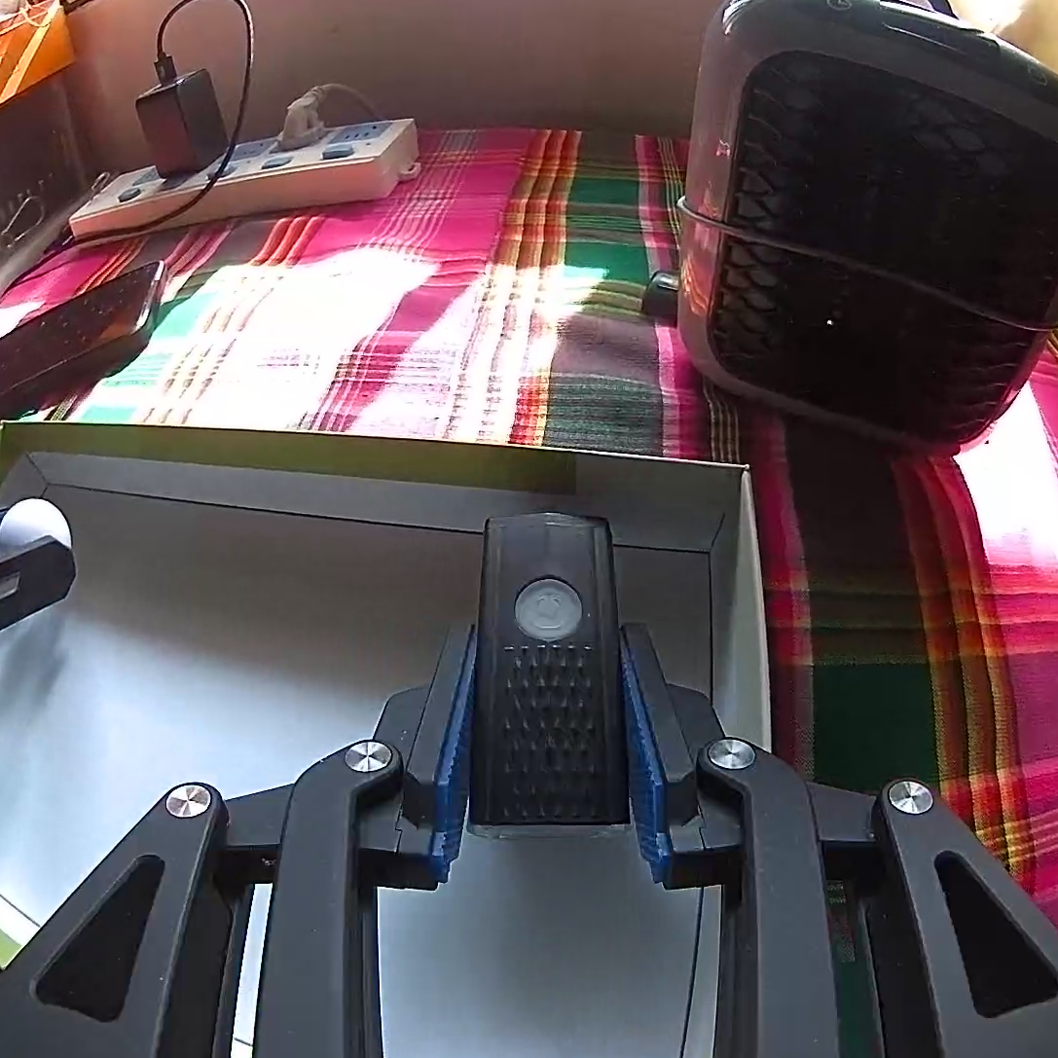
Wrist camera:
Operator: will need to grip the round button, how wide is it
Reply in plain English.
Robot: 0.013 meters wide.
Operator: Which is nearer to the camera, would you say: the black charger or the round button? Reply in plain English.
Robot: Looks like the round button.
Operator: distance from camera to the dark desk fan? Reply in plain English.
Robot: Roughly 0.118 meters from the viewpoint.
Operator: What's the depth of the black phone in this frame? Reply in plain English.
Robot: Roughly 0.218 meters.
